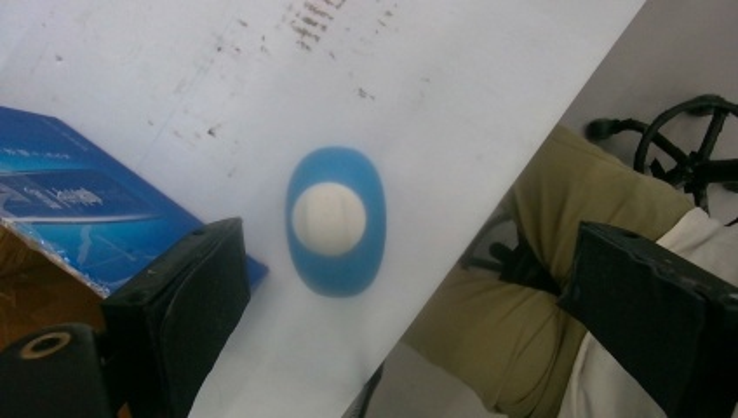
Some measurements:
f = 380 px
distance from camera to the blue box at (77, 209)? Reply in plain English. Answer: The camera is 24cm from the blue box at (77, 209).
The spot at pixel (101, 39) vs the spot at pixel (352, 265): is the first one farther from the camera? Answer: Yes.
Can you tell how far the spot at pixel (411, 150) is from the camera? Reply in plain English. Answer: Estimated at 35cm.
